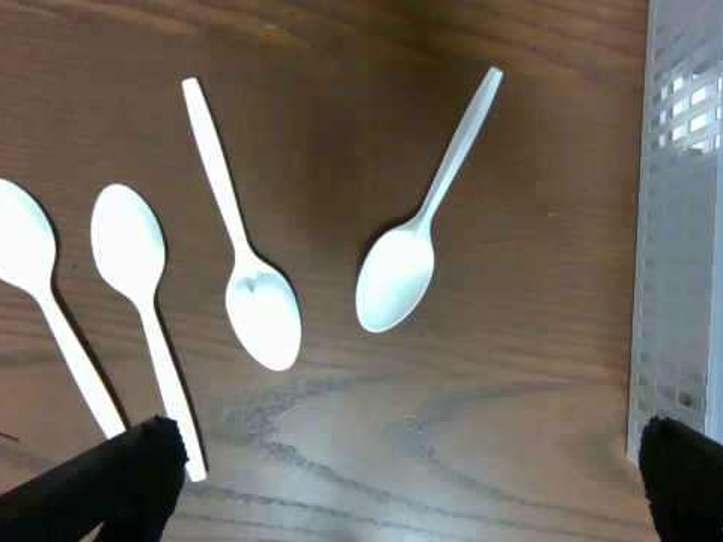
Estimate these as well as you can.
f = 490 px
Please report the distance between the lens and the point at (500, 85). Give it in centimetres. ~28.2cm
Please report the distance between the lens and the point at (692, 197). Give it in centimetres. ~22.2cm
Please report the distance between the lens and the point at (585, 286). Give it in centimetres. ~28.0cm
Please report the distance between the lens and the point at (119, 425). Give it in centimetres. ~28.1cm
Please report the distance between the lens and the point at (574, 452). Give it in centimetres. ~28.0cm
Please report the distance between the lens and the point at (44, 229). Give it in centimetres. ~28.2cm
